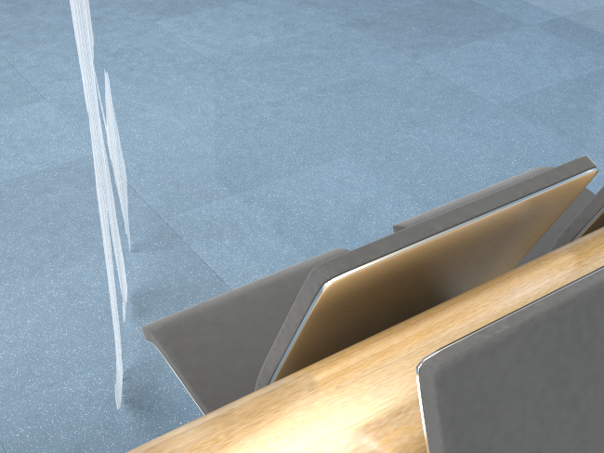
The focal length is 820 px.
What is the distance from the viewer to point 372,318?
1181mm

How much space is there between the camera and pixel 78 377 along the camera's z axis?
2022 mm

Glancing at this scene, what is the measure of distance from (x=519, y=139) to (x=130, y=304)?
162cm

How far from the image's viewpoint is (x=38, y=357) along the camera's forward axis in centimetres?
207

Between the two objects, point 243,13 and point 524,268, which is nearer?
point 524,268

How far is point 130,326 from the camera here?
2.18 meters

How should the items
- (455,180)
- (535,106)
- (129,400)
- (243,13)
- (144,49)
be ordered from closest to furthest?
(129,400), (455,180), (535,106), (144,49), (243,13)

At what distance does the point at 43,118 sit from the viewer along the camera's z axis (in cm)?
311

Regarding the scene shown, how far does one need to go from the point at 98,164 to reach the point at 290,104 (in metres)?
1.61

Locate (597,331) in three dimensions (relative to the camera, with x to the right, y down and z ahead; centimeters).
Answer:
(34, 12, 97)

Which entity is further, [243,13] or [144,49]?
[243,13]

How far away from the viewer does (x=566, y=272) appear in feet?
3.79

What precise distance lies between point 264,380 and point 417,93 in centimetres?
238

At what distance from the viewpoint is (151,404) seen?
1.96 m

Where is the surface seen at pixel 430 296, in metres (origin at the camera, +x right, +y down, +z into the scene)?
(0.19, 0.11, 1.26)

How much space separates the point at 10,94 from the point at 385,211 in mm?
1621

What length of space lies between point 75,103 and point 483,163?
1.57 meters

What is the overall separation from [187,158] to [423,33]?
59.8 inches

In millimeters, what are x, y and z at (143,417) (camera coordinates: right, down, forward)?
(-377, 453, 1926)

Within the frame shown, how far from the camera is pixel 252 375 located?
152cm

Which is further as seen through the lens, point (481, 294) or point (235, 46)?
point (235, 46)

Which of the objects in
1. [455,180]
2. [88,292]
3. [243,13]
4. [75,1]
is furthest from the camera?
[243,13]

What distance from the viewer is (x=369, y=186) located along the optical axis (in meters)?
2.80
